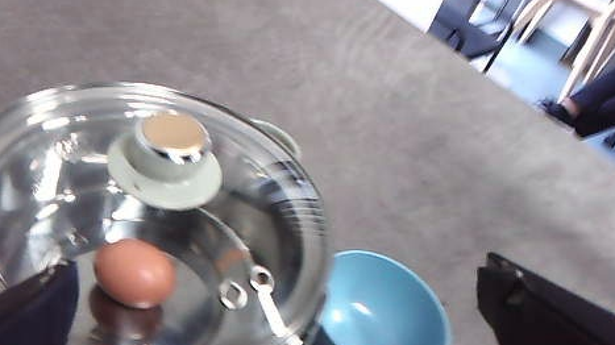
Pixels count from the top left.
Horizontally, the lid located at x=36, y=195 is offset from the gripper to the left.
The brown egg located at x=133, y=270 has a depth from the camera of 0.409 m.
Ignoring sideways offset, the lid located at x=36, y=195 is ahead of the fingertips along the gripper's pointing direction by 0.260 m.
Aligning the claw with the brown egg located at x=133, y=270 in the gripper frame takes 0.101 m left and 0.146 m down.
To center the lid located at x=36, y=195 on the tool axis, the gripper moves 0.168 m left and 0.098 m down.
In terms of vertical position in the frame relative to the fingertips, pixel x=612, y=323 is further down.
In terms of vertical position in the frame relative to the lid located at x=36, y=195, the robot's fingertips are further down.
